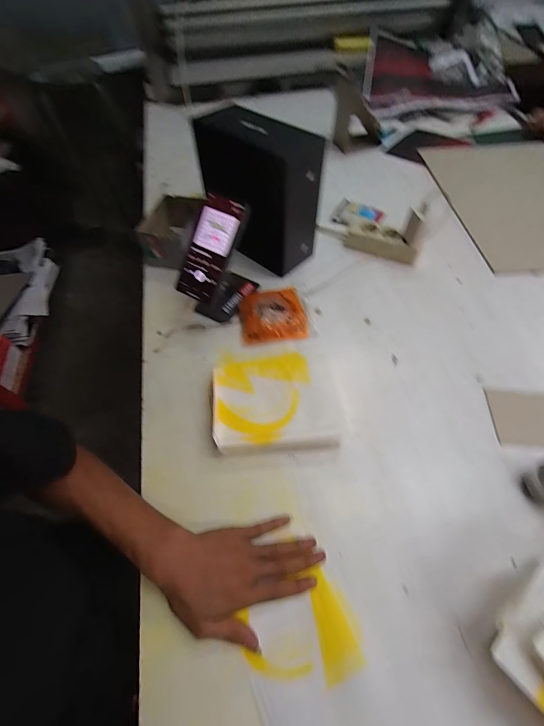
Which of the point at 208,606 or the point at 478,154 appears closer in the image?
the point at 208,606

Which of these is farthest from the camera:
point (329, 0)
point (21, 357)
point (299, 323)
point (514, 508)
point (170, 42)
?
point (21, 357)

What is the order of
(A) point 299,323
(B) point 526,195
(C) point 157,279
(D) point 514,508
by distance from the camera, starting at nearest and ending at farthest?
(D) point 514,508, (A) point 299,323, (C) point 157,279, (B) point 526,195

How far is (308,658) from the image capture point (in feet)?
1.104

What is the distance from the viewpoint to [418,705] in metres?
0.322

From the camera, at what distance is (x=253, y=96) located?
4.119 feet

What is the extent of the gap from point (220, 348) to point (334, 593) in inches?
15.42

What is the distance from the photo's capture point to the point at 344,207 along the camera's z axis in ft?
2.591

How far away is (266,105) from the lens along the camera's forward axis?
1.295m

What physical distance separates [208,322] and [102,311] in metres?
1.144

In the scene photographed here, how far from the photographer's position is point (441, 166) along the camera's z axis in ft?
2.668

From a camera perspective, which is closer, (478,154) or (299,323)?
(299,323)

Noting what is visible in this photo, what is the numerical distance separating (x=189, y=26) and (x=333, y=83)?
0.554 metres

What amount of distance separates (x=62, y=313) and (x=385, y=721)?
1657 millimetres

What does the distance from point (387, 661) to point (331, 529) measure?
0.131 metres

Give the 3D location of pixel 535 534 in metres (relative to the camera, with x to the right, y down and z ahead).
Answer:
(0.332, 0.215, 0.402)

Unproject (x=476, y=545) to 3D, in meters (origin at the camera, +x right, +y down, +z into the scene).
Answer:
(0.252, 0.225, 0.395)

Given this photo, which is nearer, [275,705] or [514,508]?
[275,705]

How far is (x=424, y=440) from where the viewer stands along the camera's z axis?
0.483 metres

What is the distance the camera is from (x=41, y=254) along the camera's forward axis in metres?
1.654

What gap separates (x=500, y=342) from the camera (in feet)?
1.873

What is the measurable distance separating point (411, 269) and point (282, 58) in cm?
107.4

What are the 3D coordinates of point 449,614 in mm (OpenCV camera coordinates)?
(197, 279, 356)
